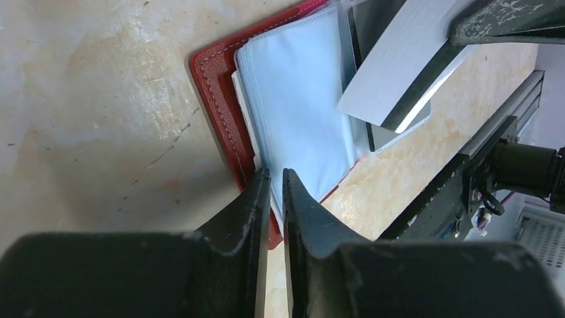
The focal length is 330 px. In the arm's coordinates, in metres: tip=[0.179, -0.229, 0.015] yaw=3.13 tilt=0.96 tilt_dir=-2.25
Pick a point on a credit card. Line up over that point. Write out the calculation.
Credit card: pixel (413, 48)
Spot straight below the gripper: (274, 176)
Error right in the image ≈ 0.071 m
Error up in the image ≈ 0.059 m
Image right, in the arm's axes = (cos(yaw), sin(yaw)) = (cos(3.13), sin(3.13)) = (-1.000, 0.012)
Image up, in the arm's axes = (-sin(yaw), cos(yaw)) = (-0.012, -1.000)
Move = error right × image right + error up × image up = 0.071 × (-1.000, 0.012) + 0.059 × (-0.012, -1.000) = (-0.072, -0.058) m
Goal = tip + move = (0.179, -0.229) + (-0.072, -0.058) = (0.107, -0.287) m
Distance to move = √((-0.072)² + (-0.058)²) = 0.092 m
Lined up before moving (within 0.02 m)? 0.092 ≥ 0.02, so no
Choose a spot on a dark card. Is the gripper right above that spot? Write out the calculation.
Dark card: pixel (375, 14)
Spot straight below the gripper: (274, 176)
Error right in the image ≈ 0.060 m
Error up in the image ≈ 0.076 m
Image right, in the arm's axes = (cos(yaw), sin(yaw)) = (cos(3.13), sin(3.13)) = (-1.000, 0.012)
Image up, in the arm's axes = (-sin(yaw), cos(yaw)) = (-0.012, -1.000)
Move = error right × image right + error up × image up = 0.060 × (-1.000, 0.012) + 0.076 × (-0.012, -1.000) = (-0.061, -0.075) m
Goal = tip + move = (0.179, -0.229) + (-0.061, -0.075) = (0.118, -0.304) m
Distance to move = √((-0.061)² + (-0.075)²) = 0.097 m
Lined up (within 0.02 m)? 0.097 ≥ 0.02, so no
